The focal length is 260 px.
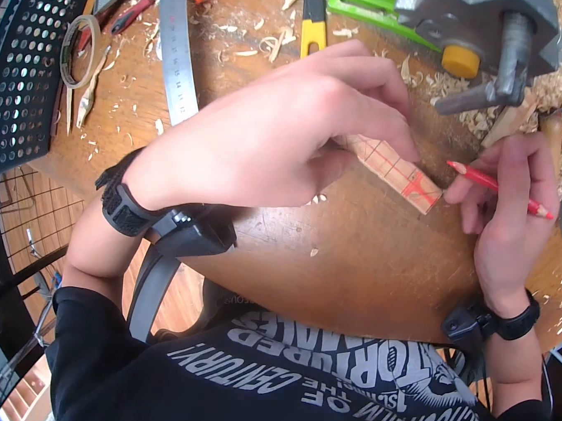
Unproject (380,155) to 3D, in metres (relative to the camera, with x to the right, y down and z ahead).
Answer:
(0.068, -0.039, 0.164)

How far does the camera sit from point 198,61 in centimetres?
17.7

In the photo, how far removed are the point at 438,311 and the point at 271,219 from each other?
186mm

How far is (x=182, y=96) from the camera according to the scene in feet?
0.553

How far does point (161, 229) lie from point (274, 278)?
10.4 centimetres

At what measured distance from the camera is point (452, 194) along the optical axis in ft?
0.459

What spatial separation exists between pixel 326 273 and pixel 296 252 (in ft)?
0.104

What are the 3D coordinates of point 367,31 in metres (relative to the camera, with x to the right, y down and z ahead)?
(0.059, -0.138, 0.151)

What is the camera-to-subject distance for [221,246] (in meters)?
0.164

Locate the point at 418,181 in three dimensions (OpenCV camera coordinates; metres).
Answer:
(0.098, -0.021, 0.164)

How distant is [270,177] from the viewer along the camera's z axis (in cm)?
11.1

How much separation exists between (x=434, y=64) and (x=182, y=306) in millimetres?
1429

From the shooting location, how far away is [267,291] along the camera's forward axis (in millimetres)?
221

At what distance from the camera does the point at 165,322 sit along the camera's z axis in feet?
4.336

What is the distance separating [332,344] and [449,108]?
10.28 inches

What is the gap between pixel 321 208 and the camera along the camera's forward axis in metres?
0.194

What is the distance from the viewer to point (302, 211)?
19.7 centimetres
